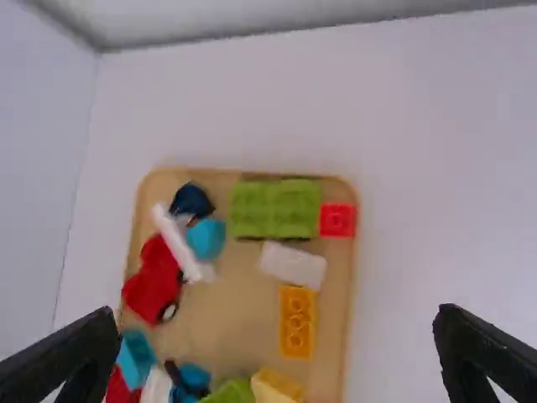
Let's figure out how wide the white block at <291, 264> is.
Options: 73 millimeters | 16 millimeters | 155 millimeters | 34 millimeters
34 millimeters
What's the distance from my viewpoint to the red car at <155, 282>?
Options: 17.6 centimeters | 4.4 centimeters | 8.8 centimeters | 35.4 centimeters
35.4 centimeters
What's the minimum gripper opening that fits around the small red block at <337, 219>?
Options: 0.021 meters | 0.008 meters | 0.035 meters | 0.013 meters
0.035 meters
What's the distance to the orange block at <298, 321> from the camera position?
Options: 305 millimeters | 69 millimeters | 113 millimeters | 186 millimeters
305 millimeters
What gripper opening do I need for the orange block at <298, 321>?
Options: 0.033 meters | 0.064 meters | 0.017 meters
0.033 meters
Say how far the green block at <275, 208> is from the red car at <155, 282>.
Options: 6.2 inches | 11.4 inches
6.2 inches
